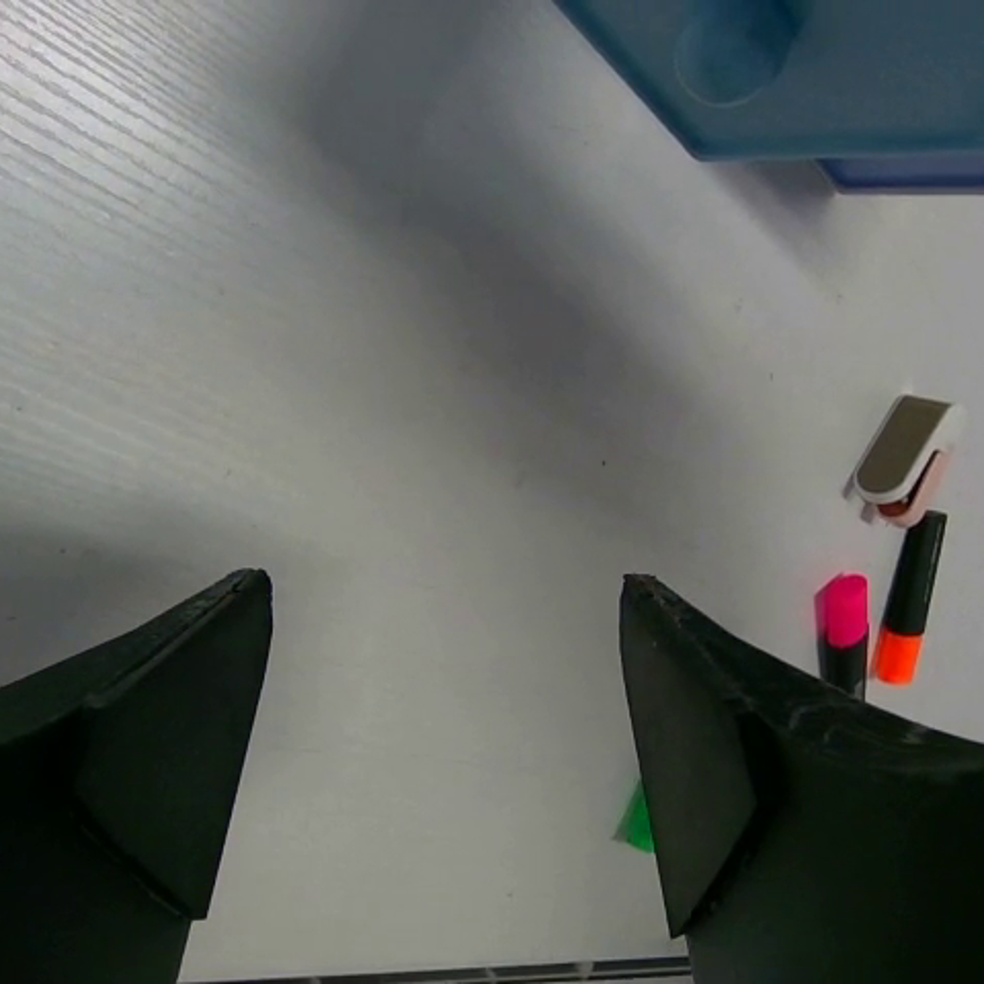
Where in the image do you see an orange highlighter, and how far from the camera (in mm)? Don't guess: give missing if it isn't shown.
[907, 595], 467 millimetres
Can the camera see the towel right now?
No.
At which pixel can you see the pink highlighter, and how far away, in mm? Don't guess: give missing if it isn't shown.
[839, 626], 428 millimetres
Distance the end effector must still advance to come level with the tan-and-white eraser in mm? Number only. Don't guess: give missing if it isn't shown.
191
